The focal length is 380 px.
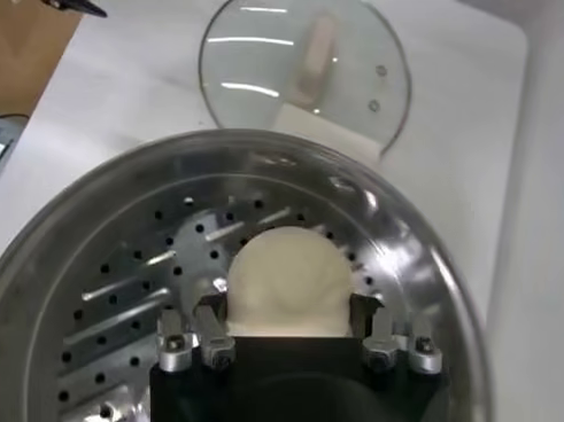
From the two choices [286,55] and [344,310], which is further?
[286,55]

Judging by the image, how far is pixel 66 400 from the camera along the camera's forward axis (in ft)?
0.819

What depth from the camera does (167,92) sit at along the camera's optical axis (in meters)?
0.471

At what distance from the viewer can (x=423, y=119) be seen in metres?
0.528

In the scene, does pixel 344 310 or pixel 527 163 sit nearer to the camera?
pixel 344 310

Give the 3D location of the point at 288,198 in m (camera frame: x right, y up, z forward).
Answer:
(0.005, 0.009, 0.303)

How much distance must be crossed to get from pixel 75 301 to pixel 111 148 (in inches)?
9.12

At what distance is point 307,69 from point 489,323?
387mm

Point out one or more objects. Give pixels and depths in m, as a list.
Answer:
- perforated tray (128,304): 0.271 m
- baozi (286,275): 0.230 m

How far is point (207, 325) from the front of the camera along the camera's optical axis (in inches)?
6.54

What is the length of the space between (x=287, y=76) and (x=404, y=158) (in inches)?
7.43

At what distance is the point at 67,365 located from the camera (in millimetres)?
254

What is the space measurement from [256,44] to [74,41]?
0.230 m

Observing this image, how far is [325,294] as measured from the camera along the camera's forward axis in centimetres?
22.9

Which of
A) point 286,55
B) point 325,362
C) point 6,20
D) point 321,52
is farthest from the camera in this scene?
point 6,20

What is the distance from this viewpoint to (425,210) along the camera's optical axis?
1.633 ft

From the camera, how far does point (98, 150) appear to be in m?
0.439

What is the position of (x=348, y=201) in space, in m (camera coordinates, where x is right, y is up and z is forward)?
(0.049, 0.007, 0.284)
